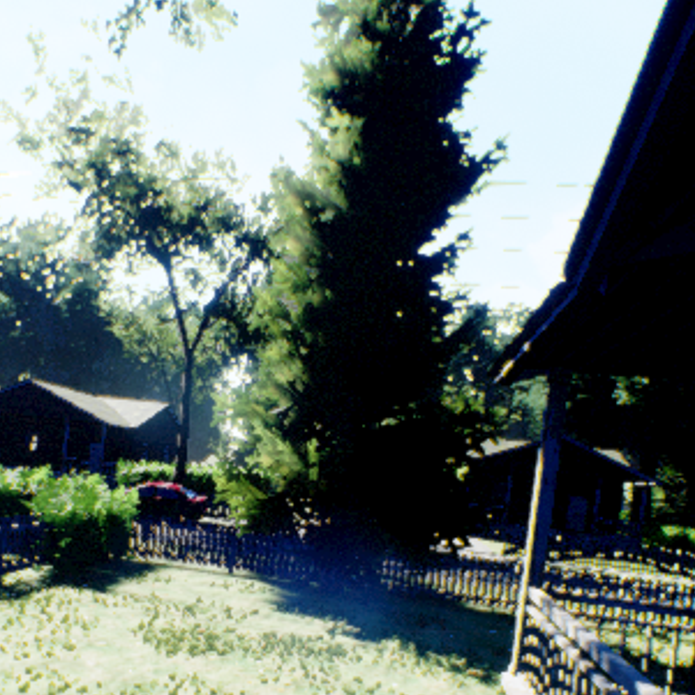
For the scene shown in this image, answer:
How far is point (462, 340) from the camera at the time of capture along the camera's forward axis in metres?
18.8

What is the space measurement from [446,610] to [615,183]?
15340 millimetres

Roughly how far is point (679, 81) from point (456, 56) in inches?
667

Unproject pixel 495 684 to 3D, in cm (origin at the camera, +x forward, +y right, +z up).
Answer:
(1131, 235, -538)

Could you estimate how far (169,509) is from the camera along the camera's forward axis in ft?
103

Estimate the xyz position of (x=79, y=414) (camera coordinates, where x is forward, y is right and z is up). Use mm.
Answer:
(44962, -16957, -4331)

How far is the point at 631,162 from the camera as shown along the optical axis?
401cm

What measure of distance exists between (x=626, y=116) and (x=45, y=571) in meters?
15.6

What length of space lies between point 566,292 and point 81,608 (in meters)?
11.1

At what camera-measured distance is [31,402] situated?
45345 millimetres

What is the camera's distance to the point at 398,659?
12159mm

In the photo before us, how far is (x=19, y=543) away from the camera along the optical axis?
48.1 feet

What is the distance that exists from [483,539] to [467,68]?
31589 millimetres

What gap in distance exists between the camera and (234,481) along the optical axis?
58.5 ft

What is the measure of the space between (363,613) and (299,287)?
8.03m

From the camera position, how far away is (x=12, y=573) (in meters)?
15.1

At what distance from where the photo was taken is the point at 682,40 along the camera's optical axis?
3484mm

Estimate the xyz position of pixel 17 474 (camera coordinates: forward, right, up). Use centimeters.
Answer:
(1944, -927, -356)
